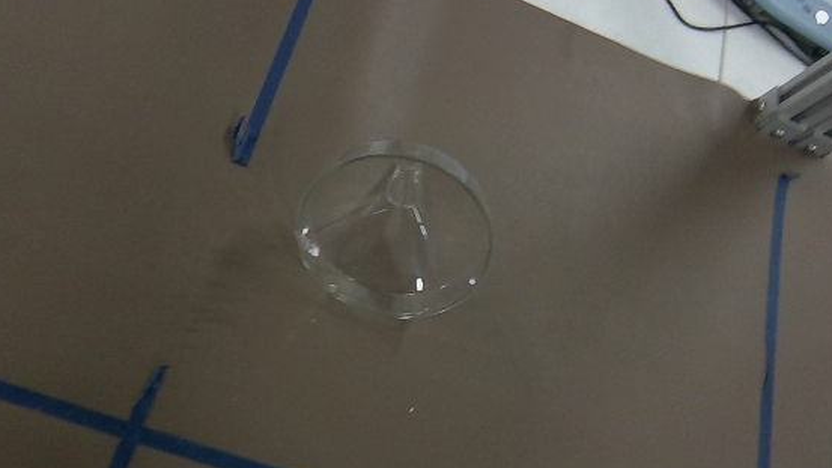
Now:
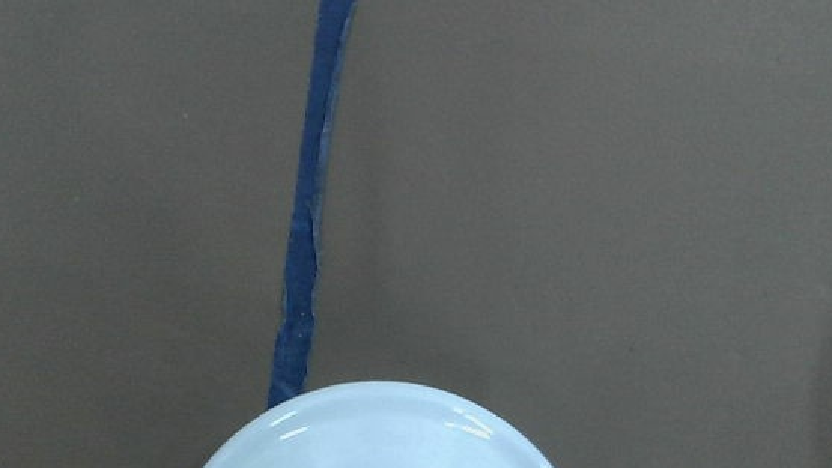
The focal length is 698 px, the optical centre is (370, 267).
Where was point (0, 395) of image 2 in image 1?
out of view
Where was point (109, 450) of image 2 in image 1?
out of view
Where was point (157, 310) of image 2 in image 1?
out of view
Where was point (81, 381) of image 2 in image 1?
out of view
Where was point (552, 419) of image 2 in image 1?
out of view
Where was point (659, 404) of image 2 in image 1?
out of view
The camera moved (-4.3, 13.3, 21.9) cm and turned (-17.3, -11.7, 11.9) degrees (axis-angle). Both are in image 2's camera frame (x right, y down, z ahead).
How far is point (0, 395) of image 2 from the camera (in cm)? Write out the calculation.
Match in image 1: out of view, so can't triangulate
Depth: about 18.7 cm
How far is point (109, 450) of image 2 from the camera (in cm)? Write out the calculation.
Match in image 1: out of view, so can't triangulate
Depth: about 18.7 cm
